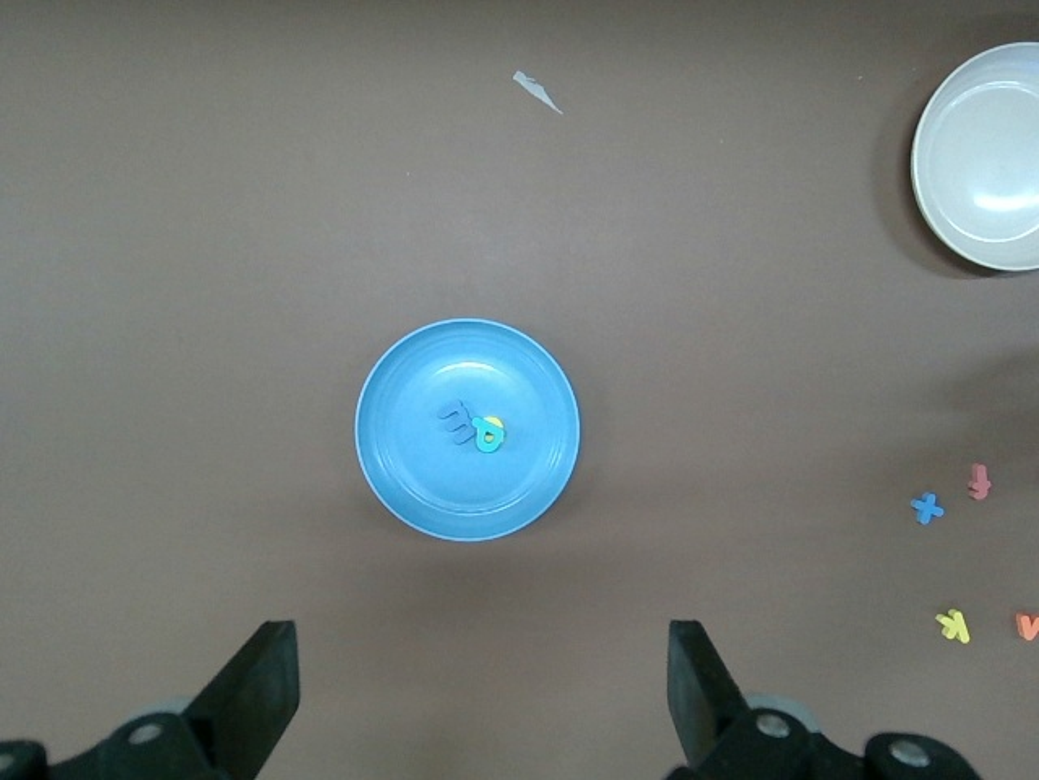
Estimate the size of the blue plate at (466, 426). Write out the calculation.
Actual size ≈ 19.5 cm
Edge pixels: (356, 429), (578, 429)
Size in the image = 578 - 356 = 222 px
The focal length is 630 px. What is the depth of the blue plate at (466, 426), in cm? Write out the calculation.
Distance from the camera = focal length · actual size / size in the image = 630 · 19.5 / 222 = 55.3 cm
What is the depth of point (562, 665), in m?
0.595
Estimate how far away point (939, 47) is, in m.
0.570
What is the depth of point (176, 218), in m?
0.553
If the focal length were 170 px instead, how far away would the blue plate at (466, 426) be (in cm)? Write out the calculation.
Distance from the camera = focal length · actual size / size in the image = 170 · 19.5 / 222 = 14.9 cm
